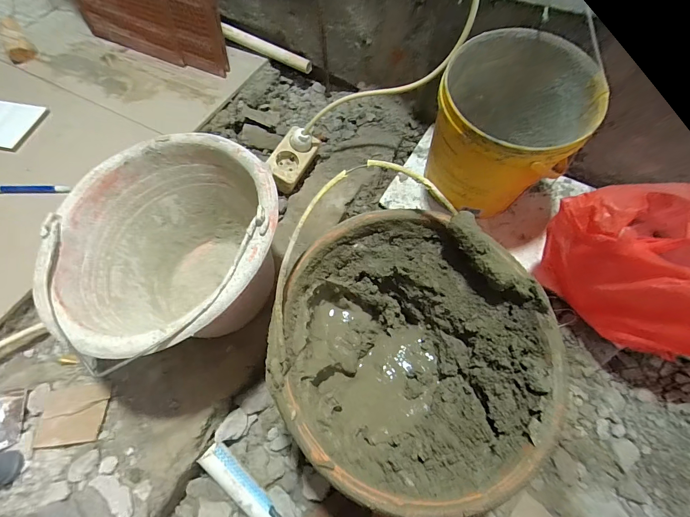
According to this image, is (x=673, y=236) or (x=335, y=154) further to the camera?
(x=335, y=154)

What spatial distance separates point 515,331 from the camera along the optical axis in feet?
1.08

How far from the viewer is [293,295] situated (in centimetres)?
35.7

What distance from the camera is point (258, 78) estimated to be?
651mm

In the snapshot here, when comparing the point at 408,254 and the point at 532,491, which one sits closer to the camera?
the point at 408,254

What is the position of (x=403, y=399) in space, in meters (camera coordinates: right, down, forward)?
(0.061, 0.149, 0.360)

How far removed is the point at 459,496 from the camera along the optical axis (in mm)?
270

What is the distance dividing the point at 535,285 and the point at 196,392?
0.40 meters

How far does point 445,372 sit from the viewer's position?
0.35m

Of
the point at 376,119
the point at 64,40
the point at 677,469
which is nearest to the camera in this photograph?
the point at 677,469

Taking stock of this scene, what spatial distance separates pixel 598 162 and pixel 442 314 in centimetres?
42.1

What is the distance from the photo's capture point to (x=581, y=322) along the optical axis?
1.598 feet

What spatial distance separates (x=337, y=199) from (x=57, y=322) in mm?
383

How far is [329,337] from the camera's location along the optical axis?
39.3 cm

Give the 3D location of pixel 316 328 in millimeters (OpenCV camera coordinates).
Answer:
(-33, 81, 394)

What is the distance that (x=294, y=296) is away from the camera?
35.8 cm

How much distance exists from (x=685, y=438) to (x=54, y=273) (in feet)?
2.57

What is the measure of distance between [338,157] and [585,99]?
1.185 ft

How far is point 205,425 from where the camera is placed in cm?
41.8

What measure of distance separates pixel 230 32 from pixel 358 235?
546 millimetres

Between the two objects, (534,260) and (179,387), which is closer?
(179,387)

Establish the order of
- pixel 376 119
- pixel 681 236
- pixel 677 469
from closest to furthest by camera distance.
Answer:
pixel 681 236 < pixel 677 469 < pixel 376 119

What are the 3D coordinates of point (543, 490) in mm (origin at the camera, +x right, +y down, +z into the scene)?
(262, 307, 450)
